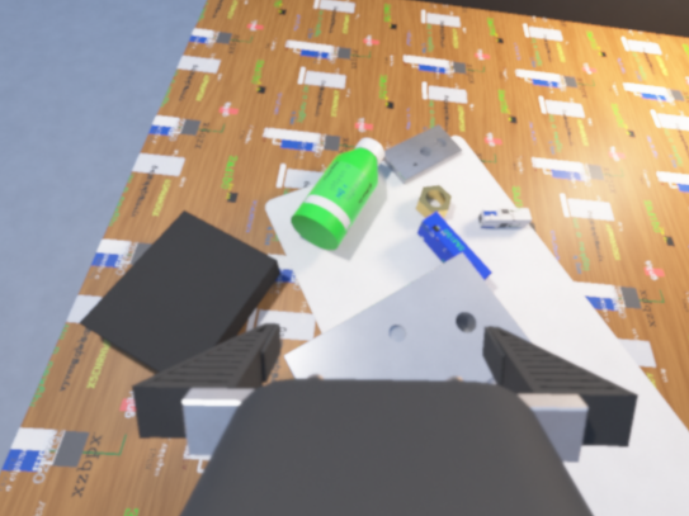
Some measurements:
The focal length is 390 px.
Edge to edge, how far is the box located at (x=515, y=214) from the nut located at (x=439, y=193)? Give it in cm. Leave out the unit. 3.3
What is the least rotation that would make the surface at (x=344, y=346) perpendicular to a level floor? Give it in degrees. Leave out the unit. 90
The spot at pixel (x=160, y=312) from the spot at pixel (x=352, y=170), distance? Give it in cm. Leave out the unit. 19.9
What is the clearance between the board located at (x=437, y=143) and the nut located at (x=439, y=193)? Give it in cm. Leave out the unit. 2.0
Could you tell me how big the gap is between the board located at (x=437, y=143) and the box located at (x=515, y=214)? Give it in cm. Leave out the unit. 7.4
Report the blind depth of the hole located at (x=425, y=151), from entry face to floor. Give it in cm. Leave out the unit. 0.6
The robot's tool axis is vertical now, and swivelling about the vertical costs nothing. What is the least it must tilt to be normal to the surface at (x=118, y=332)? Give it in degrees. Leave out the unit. 0
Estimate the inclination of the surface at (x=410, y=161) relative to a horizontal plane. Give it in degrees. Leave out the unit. 1
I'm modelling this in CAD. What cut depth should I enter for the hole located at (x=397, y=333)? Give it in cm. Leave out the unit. 0.4
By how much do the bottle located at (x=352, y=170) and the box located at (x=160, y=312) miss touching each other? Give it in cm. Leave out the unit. 4.0
